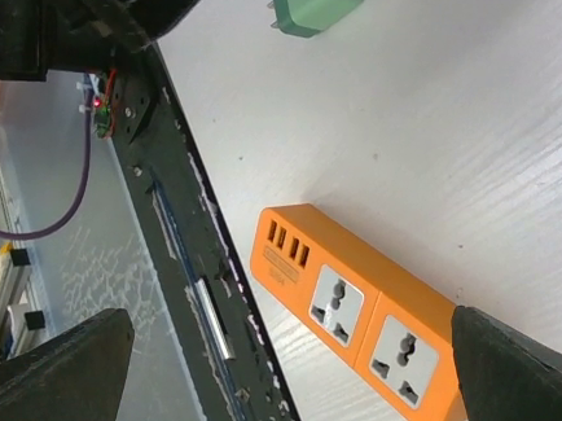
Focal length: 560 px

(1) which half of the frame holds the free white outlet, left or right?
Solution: right
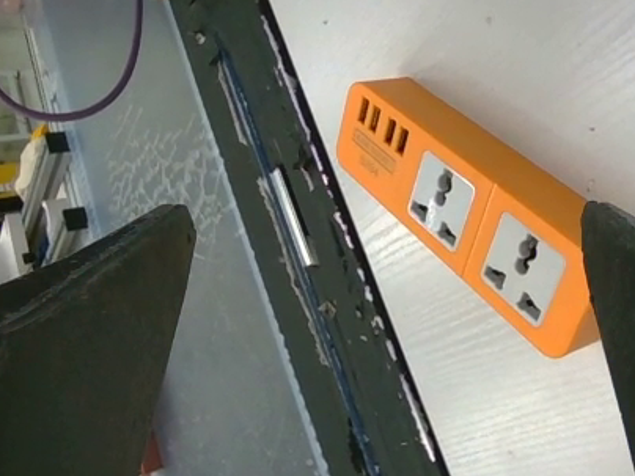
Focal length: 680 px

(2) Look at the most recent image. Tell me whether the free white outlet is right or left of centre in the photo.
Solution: right
